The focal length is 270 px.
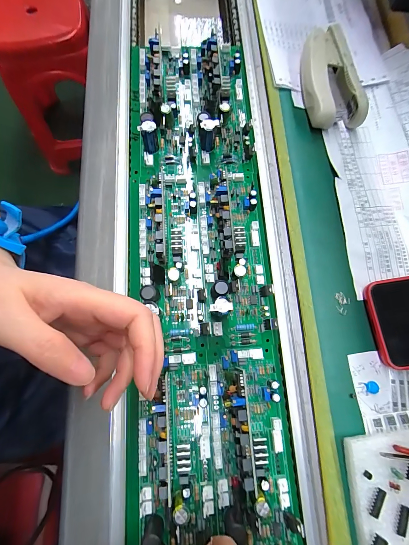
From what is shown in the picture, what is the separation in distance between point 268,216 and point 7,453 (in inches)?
17.10

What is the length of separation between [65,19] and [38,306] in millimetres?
923

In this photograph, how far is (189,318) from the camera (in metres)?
0.25

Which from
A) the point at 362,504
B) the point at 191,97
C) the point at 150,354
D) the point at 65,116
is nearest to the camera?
the point at 150,354

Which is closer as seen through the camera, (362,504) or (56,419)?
(362,504)

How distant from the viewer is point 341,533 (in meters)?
0.20

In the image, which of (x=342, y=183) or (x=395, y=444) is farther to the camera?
(x=342, y=183)

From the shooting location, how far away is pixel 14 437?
0.33 m

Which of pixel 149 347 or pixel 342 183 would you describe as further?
pixel 342 183

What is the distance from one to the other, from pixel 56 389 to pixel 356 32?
1.876ft

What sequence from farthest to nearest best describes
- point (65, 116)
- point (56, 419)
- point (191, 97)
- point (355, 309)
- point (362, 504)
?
point (65, 116), point (56, 419), point (191, 97), point (355, 309), point (362, 504)

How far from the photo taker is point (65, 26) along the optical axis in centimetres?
70.3

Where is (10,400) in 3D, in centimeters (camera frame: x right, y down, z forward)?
(-22.3, 14.7, 30.6)

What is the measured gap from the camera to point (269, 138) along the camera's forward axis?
28.5 centimetres

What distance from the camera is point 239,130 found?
0.968ft

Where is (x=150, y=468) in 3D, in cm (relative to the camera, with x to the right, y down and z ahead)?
(-4.3, 15.6, 21.3)

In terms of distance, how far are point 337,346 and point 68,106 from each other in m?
1.26

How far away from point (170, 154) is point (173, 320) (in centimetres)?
17.7

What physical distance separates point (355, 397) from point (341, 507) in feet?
0.26

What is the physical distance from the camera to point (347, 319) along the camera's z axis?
243mm

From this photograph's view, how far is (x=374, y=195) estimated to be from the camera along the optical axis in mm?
276

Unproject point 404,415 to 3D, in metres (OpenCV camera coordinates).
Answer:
(0.167, 0.120, 0.223)

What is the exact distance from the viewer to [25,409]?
12.48 inches
